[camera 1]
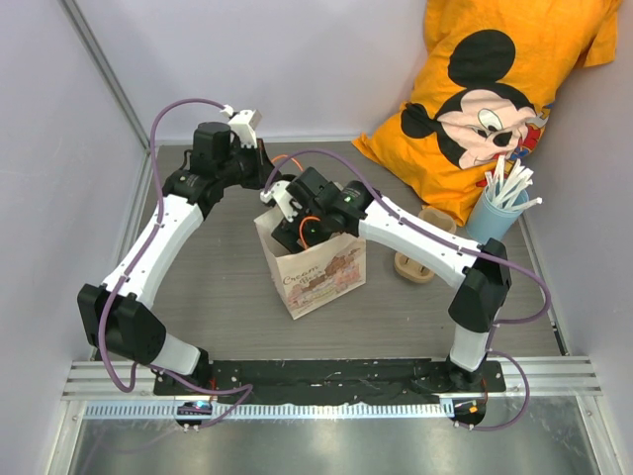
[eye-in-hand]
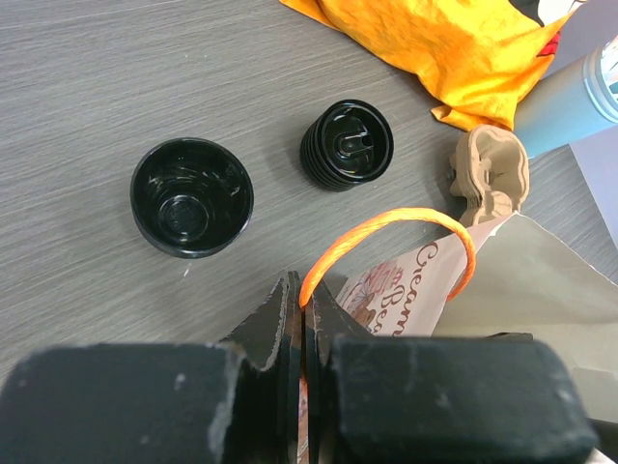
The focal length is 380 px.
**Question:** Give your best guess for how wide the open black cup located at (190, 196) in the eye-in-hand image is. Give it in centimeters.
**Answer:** Close to 8.9 centimeters.

